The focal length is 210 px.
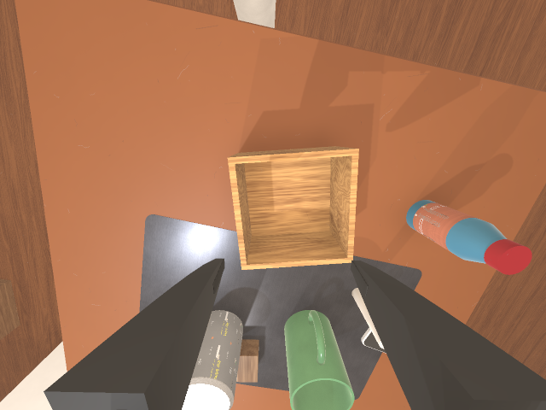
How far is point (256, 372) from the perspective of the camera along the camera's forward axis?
351 mm

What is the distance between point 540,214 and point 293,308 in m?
1.80

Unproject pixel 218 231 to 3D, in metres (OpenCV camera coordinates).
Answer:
(-0.079, 0.038, 0.307)

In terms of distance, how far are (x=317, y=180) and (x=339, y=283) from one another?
17.3cm

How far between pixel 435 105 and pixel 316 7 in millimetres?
1008

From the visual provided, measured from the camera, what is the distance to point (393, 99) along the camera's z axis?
0.26 metres

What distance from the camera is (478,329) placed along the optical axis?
1505mm

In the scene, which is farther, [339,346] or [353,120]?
[339,346]

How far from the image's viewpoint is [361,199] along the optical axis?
297mm

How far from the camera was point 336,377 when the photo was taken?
25.4 cm

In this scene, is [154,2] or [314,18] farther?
[314,18]

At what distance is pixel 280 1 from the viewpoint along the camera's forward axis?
0.93m

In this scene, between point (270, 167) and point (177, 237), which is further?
point (177, 237)

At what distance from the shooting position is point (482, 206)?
11.95 inches

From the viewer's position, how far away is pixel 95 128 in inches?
10.35

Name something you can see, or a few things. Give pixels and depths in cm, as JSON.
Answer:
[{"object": "bottle", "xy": [467, 237], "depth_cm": 21.6}, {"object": "mug", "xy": [315, 366], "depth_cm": 26.4}, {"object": "bin", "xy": [294, 206], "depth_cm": 29.4}, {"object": "can", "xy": [217, 365], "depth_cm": 26.3}, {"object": "block", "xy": [248, 361], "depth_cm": 34.4}]

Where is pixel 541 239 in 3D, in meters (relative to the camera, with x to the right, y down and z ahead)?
(1.658, 0.214, 1.300)

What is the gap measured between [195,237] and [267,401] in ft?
1.22
